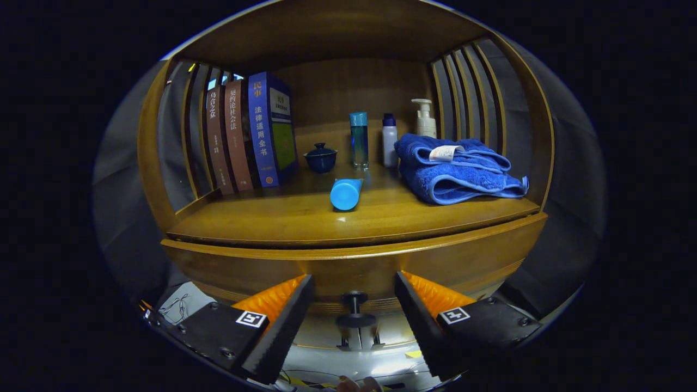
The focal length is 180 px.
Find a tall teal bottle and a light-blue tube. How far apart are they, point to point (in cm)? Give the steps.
Tall teal bottle: at (358, 140), depth ≈ 37.2 cm
Light-blue tube: at (347, 193), depth ≈ 18.7 cm
Difference across the image ≈ 15.0 cm
Depth difference = 37.2 - 18.7 = 18.5 cm
Total distance = sqrt(difference across the image^2 + depth difference^2) = sqrt(15.0^2 + 18.5^2) = 23.8 cm
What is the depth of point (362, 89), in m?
0.403
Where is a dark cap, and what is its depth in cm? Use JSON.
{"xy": [389, 119], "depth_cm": 36.1}
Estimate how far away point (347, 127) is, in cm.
46.3
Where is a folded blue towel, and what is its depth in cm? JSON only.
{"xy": [457, 168], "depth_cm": 17.7}
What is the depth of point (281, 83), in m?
0.311
